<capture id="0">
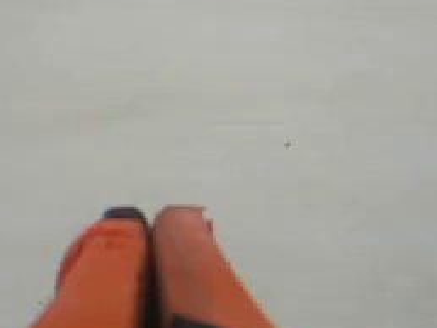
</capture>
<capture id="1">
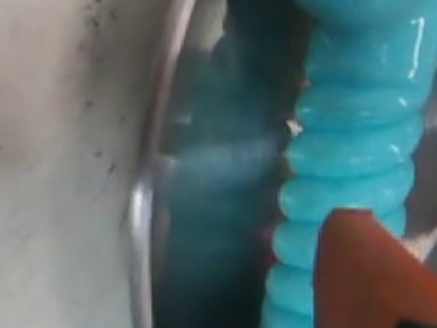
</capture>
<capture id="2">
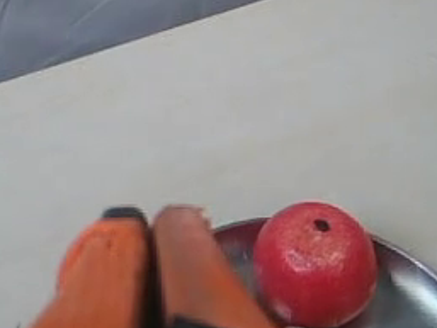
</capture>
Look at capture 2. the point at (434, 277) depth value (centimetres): 60.5
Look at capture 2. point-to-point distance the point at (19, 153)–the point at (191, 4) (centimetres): 35.1
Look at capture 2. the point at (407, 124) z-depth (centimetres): 72.4
